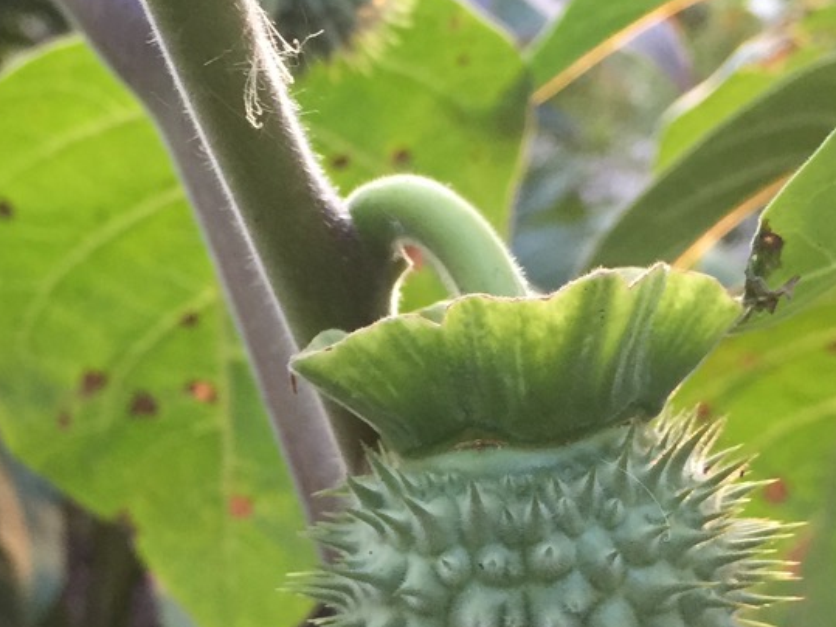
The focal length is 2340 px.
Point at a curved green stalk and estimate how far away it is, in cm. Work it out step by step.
Location: (439, 233)
Endpoints: (360, 187), (531, 290)
Span in the image = sqrt((531 - 360)^2 + (290 - 187)^2) = 200 px
Real span ≈ 1.6 cm
Distance from the camera = focal length * real span / span in the image = 2340 * 1.6 / 200 = 18.7 cm
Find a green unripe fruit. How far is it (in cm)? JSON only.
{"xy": [537, 545], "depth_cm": 19.3}
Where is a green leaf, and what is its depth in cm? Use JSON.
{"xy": [110, 336], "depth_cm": 30.0}
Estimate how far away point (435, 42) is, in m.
0.29
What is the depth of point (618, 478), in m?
0.20
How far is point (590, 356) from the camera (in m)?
0.19
